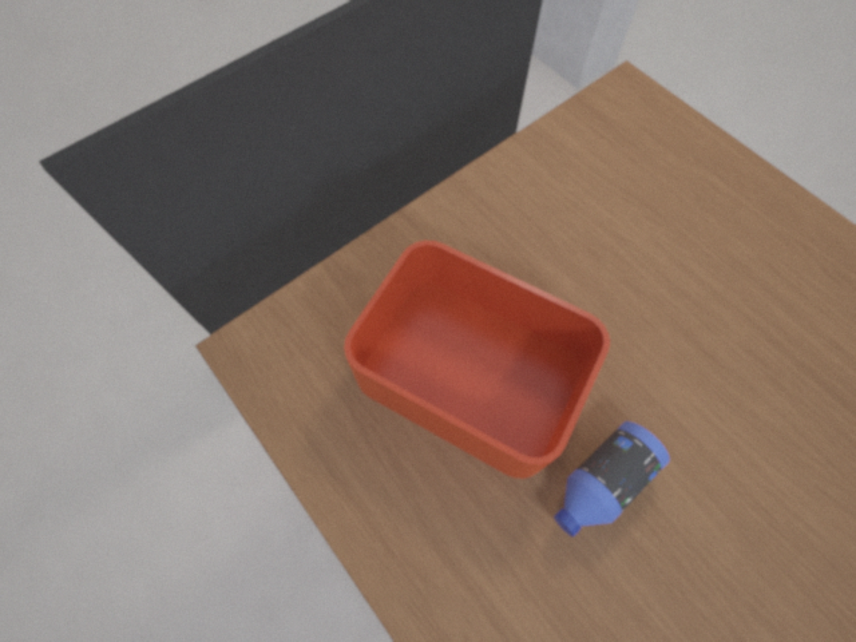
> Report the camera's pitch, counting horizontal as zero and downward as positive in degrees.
66
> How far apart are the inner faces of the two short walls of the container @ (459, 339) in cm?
26.6
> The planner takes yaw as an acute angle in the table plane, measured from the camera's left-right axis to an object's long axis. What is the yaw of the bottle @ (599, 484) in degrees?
41
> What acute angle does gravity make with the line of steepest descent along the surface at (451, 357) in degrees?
90
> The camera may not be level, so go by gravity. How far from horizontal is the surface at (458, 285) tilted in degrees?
90
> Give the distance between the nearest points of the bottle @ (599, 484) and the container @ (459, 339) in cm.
2.9
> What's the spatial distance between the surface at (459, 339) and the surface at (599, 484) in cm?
26.2
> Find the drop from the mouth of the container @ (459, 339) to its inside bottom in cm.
10.4
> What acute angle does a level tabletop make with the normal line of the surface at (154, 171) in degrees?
0
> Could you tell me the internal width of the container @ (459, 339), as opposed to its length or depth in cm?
18.6
